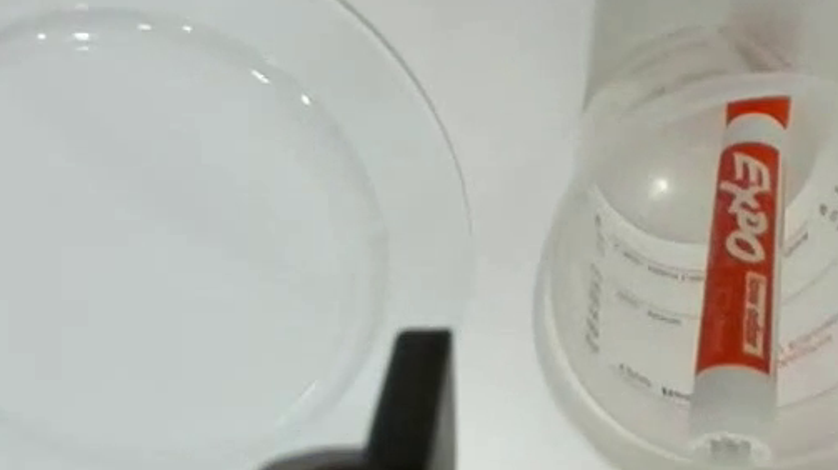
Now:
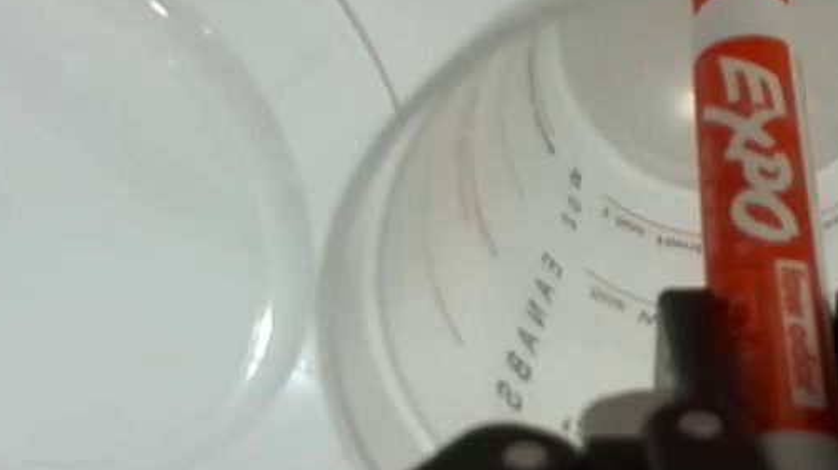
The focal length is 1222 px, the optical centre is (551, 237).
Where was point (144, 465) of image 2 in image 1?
[220, 457]
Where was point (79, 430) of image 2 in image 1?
[170, 429]
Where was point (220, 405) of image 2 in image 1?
[292, 407]
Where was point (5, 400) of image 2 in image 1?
[111, 404]
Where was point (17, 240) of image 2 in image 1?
[146, 276]
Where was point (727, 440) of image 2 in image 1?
on the gripper
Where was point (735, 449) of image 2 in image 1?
on the gripper
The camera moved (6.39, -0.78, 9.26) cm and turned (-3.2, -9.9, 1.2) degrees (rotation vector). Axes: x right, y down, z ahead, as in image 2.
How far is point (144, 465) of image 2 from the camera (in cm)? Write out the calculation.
Match in image 1: (220, 457)
Lens distortion: small
With the camera's turn undone = (220, 457) rotated by (3.2, 9.9, -1.2) degrees = (444, 386)
Disparity in x = 444 − 144 = 300 px
Pixels from centre = 444 − 551 = -107 px
Depth = (focal length × move right − pixels from centre × move ahead) / disparity = (1222 × 6.39 − (-107) × 9.26) / 300 = (7808.58 − (-990.82)) / 300 = 8799.4 / 300 = 29.3 cm
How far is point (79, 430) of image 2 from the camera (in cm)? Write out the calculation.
Match in image 1: (170, 429)
Lens distortion: small
With the camera's turn undone = (170, 429) rotated by (3.2, 9.9, -1.2) degrees = (397, 359)
Disparity in x = 397 − 79 = 318 px
Pixels from centre = 397 − 551 = -154 px
Depth = (focal length × move right − pixels from centre × move ahead) / disparity = (1222 × 6.39 − (-154) × 9.26) / 318 = (7808.58 − (-1426.04)) / 318 = 9234.62 / 318 = 29.0 cm
